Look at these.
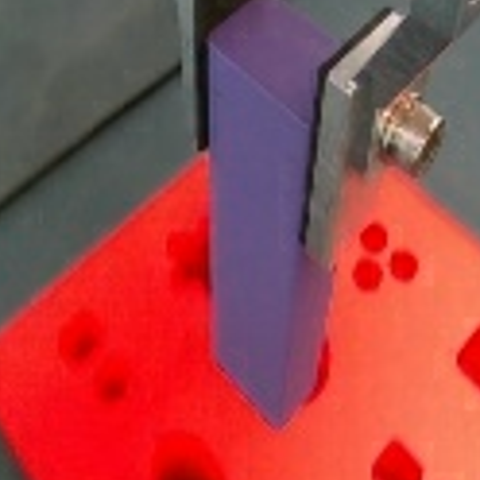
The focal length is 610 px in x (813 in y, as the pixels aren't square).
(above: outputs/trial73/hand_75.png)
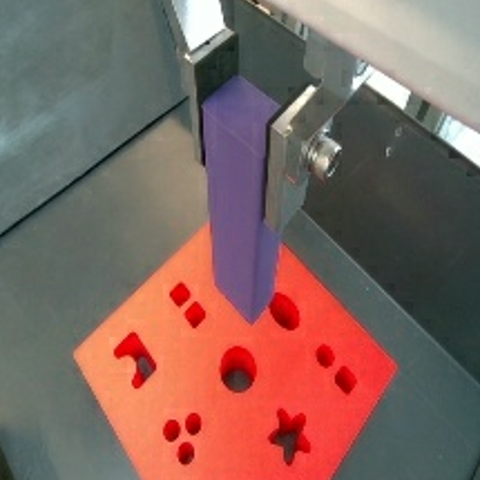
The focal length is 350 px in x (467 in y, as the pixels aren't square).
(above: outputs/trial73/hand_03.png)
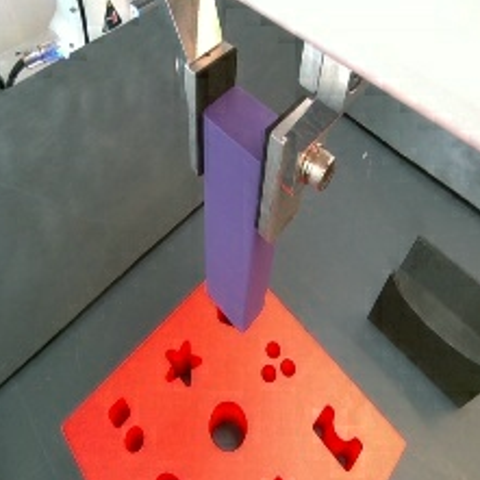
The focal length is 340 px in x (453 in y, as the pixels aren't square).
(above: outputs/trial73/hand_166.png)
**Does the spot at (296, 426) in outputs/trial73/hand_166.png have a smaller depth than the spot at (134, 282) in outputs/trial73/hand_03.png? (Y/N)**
Y

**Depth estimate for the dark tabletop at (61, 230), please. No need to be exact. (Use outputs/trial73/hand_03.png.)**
0.46 m

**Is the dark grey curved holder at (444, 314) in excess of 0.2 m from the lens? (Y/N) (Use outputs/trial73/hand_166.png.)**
Y

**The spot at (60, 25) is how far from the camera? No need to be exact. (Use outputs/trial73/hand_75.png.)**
0.41 m

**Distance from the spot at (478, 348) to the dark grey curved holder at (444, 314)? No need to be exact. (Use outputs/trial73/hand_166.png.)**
0.04 m

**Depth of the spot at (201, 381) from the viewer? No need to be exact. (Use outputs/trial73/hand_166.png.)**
0.33 m

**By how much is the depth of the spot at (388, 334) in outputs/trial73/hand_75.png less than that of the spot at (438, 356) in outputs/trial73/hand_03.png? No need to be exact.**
0.10 m

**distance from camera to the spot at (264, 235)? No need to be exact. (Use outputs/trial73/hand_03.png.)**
0.15 m

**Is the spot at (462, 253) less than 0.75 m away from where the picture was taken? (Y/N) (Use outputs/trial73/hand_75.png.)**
Y

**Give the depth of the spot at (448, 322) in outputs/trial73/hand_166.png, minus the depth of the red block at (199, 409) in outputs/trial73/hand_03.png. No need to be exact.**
0.11 m

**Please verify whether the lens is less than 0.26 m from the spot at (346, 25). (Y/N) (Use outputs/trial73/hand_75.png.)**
N

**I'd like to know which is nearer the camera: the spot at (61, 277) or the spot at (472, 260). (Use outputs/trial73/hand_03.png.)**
the spot at (472, 260)

